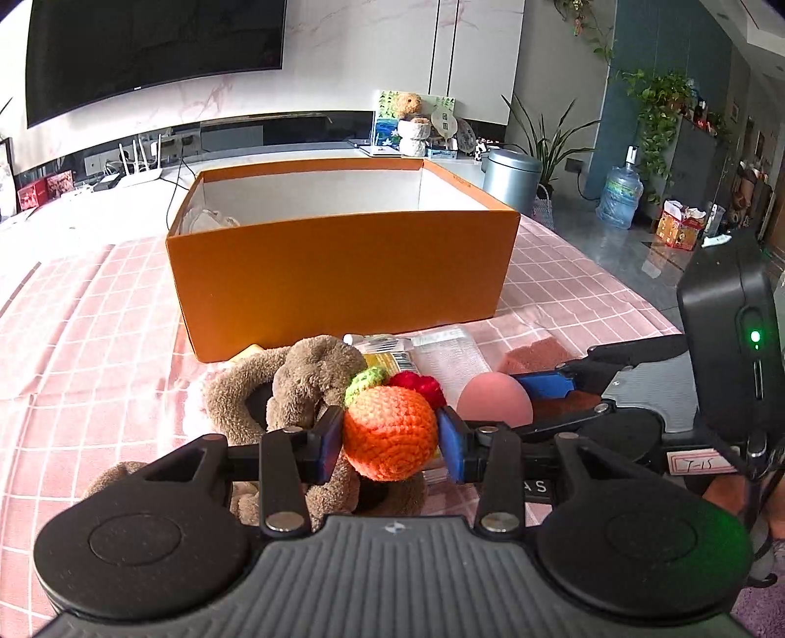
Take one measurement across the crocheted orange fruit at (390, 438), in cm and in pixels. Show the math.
Physical span ≈ 3.7 cm
Edge pixels: (389, 481), (392, 386)
Apparent span = √((392 − 389)² + (481 − 386)²) = 95 px
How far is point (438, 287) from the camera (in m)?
0.317
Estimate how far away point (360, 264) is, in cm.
27.6
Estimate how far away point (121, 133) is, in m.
1.078
